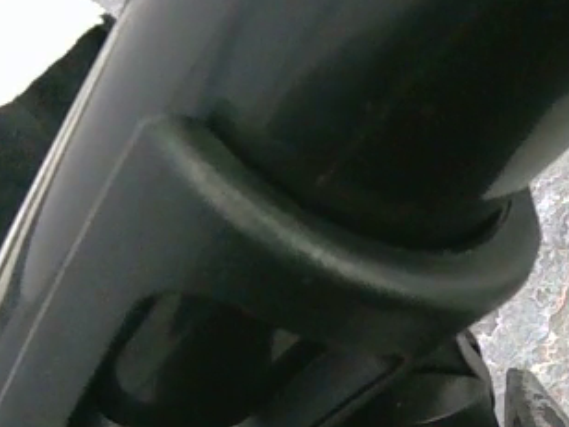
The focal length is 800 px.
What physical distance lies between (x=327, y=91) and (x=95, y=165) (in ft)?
0.07

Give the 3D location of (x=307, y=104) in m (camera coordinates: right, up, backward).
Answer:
(0.002, 0.007, -0.053)

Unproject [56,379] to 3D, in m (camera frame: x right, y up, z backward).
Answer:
(-0.020, -0.015, -0.077)

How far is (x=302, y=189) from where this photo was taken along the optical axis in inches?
2.24

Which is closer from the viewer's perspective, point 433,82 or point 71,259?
point 433,82

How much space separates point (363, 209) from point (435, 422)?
54mm

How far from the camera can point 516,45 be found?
0.05 m

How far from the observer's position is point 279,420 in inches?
2.79

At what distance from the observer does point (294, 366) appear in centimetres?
6.5

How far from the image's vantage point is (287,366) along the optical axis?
6.6 centimetres

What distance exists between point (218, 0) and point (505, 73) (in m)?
0.02

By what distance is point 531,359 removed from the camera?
27.1cm

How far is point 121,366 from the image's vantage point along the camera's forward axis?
7.2 cm

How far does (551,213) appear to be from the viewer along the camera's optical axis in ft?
0.98

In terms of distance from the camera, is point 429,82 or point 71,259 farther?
point 71,259

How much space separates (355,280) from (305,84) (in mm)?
14

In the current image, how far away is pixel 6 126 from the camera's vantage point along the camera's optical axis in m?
0.32

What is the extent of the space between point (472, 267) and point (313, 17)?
21mm

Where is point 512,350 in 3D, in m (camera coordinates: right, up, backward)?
(0.081, -0.048, -0.273)
